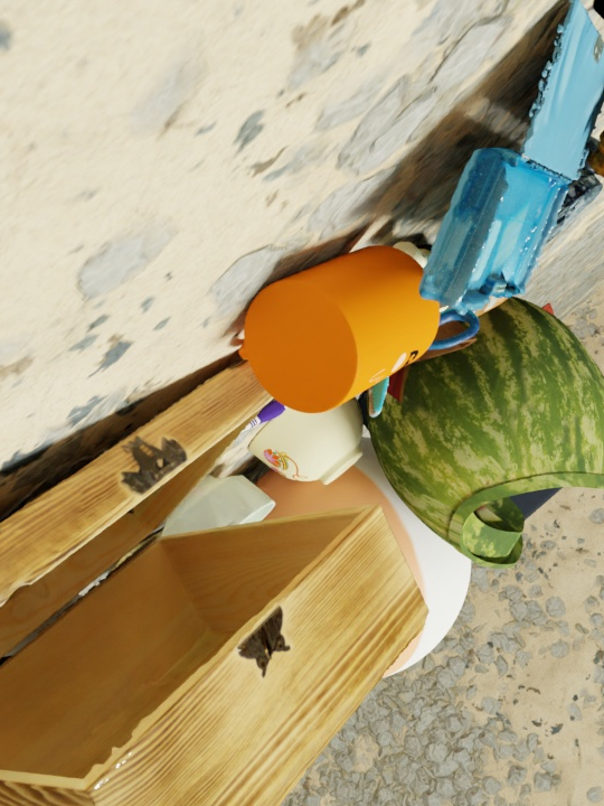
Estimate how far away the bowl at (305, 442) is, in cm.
99.1
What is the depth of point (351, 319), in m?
0.578
